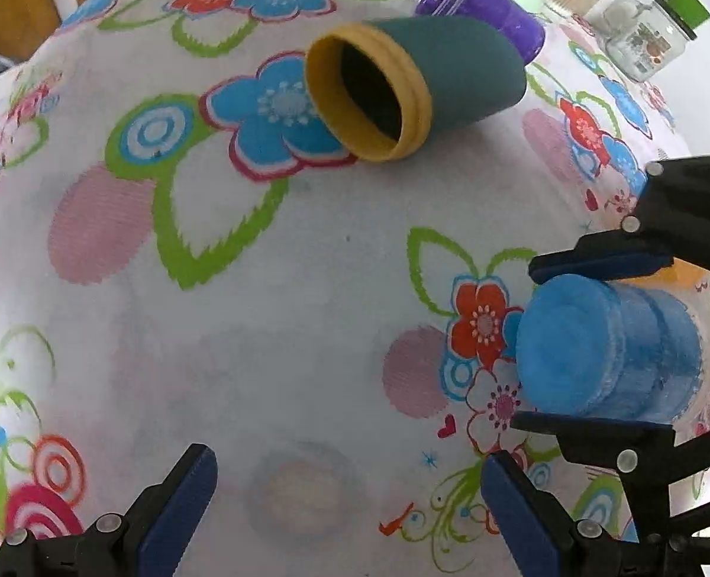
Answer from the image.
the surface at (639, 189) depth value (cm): 23.2
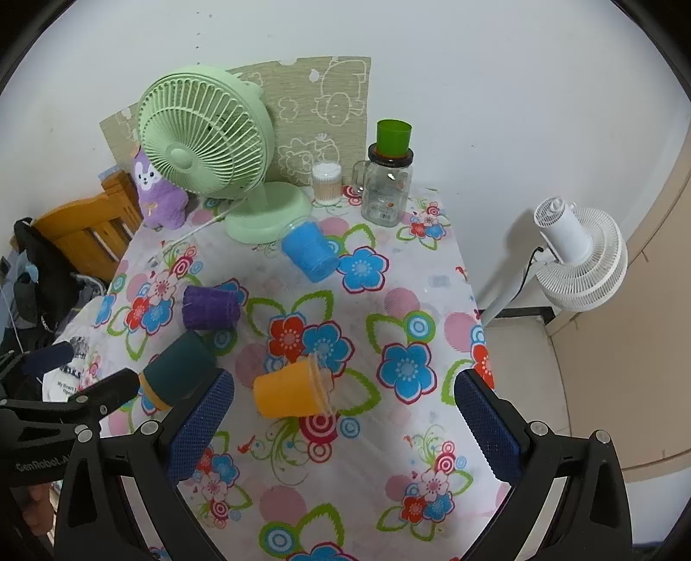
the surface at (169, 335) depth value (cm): 35.5
